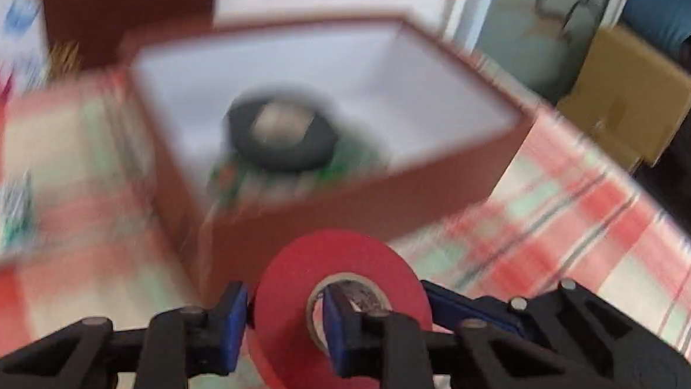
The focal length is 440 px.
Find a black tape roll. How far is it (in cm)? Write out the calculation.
Pixel: (280, 132)
Edge pixels: (229, 133), (337, 133)
Apparent span = 337 - 229 = 108 px
Actual span ≈ 6.8 cm
Depth = focal length · actual span / apparent span = 440 · 6.8 / 108 = 27.7 cm
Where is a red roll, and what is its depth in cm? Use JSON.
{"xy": [286, 352], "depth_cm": 13.4}
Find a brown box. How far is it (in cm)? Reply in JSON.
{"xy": [449, 132], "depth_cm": 39.2}
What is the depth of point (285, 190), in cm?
25.9
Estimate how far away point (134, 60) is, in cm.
26.6
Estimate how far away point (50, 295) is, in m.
0.25
